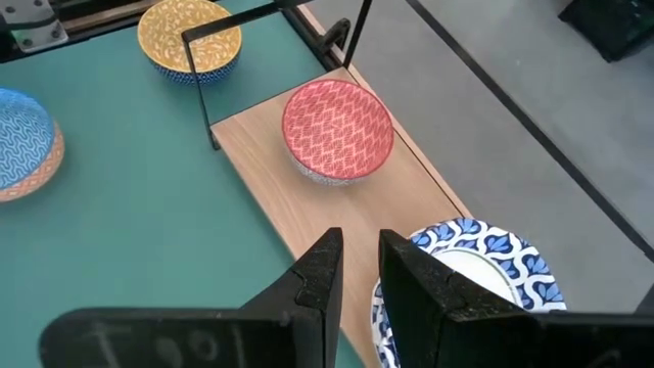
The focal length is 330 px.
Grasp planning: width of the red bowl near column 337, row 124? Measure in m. 0.118
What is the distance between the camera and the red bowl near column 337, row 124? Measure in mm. 377
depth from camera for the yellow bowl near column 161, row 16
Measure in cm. 38.7
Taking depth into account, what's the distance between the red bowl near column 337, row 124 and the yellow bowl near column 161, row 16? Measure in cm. 24.5
